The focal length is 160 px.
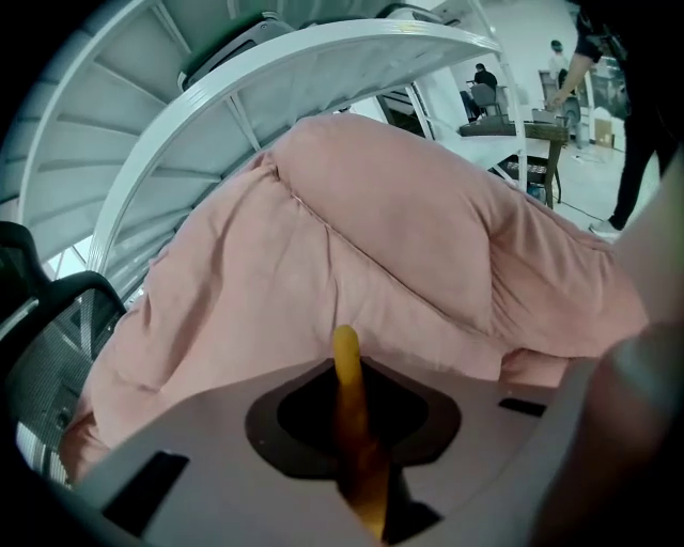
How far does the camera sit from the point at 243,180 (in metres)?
0.158

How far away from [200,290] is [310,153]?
0.626 ft

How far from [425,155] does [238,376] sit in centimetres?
27.3

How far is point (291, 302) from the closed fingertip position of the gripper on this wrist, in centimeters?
6.6

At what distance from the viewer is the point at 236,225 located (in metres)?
0.140

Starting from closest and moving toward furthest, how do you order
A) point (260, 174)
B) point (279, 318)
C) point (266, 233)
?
point (279, 318) → point (266, 233) → point (260, 174)

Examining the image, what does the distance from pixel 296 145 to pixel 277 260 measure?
159mm

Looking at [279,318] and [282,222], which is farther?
[282,222]

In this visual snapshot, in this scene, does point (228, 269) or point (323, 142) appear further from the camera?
point (323, 142)

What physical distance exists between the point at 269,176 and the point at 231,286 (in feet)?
0.476

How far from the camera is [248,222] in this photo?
5.67 inches

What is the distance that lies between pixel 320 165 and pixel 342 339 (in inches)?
7.31

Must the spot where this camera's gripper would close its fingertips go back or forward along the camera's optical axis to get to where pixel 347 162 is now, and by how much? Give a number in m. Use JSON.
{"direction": "forward", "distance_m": 0.045}

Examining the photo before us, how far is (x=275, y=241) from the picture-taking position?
0.484ft

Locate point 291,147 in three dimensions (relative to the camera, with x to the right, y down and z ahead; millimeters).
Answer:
(-71, -172, 175)

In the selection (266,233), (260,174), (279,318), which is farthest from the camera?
(260,174)

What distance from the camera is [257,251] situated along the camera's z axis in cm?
14.0

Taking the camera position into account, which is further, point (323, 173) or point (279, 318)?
point (323, 173)

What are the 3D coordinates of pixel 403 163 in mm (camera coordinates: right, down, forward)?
(60, -115, 139)

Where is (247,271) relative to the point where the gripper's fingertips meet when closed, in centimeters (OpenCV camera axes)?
(-9.6, -5.8, 2.3)

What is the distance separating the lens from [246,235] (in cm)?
14.1

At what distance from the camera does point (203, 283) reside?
0.113 metres

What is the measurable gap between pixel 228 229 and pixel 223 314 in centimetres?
8.2

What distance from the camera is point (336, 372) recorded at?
0.094 metres

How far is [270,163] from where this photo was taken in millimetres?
185

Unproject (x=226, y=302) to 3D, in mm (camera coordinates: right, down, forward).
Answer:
(-104, 23, 122)

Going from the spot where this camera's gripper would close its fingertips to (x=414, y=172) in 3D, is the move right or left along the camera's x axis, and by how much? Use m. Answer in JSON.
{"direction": "right", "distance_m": 0.061}
